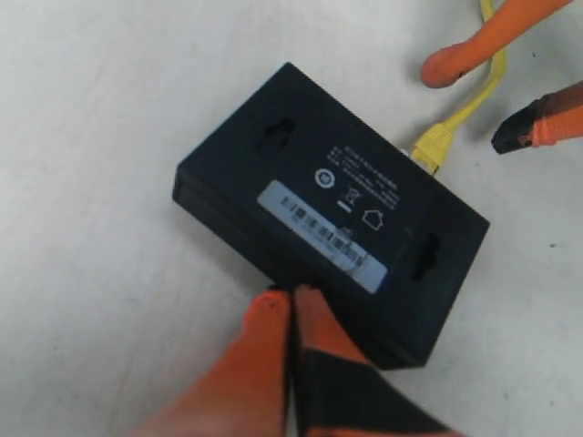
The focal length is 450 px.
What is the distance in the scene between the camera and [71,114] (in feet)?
0.460

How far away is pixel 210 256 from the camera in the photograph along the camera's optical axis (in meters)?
0.135

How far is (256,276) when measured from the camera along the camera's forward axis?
0.137 metres

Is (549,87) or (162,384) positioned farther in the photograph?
(549,87)

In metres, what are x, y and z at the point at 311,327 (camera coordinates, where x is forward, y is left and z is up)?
(0.093, -0.004, -0.027)

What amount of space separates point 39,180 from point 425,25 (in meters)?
0.173

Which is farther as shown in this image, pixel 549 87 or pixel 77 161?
pixel 549 87

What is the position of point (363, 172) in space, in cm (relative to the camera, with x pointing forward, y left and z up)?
(12.7, -2.1, 0.7)

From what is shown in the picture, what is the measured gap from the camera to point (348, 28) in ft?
0.634

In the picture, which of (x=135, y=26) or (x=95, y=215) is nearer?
(x=95, y=215)

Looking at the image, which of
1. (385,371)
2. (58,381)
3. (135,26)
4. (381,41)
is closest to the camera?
(58,381)

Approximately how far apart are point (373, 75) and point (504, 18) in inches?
2.18

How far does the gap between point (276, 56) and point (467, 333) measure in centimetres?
12.1

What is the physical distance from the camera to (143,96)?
0.150 m

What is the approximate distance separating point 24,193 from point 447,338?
13.3 centimetres

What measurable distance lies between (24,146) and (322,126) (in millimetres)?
87

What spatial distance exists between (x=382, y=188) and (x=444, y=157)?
0.157 ft

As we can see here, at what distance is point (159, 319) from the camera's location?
124 millimetres

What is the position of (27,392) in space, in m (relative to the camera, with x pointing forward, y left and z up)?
(0.109, 0.063, -0.047)

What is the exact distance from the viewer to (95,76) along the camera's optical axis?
0.148 meters

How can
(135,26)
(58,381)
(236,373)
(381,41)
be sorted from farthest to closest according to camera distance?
1. (381,41)
2. (135,26)
3. (58,381)
4. (236,373)

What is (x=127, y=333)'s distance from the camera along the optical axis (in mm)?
120

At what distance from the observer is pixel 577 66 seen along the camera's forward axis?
0.225 metres
